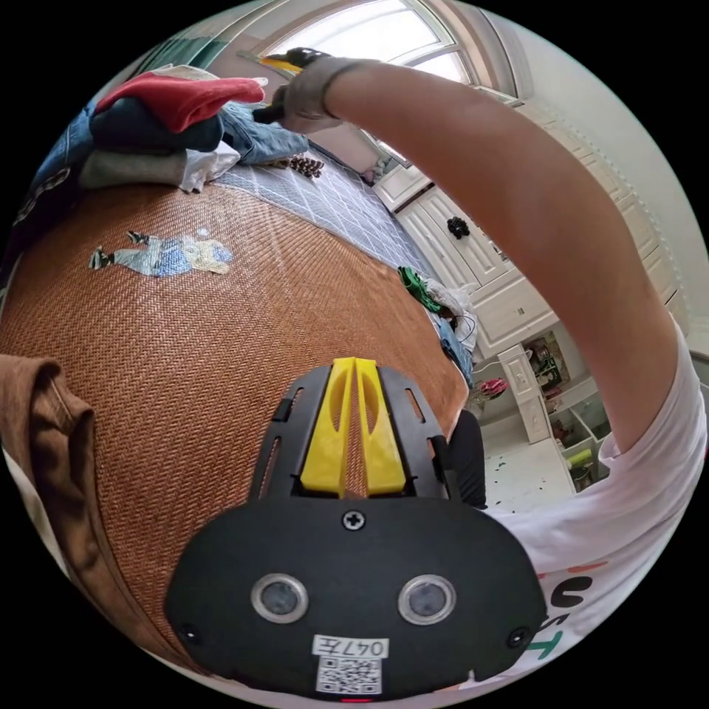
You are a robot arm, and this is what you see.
the woven brown mat at [221, 332] camera distance = 239 millimetres
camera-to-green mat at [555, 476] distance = not in view
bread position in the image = no bread in this image
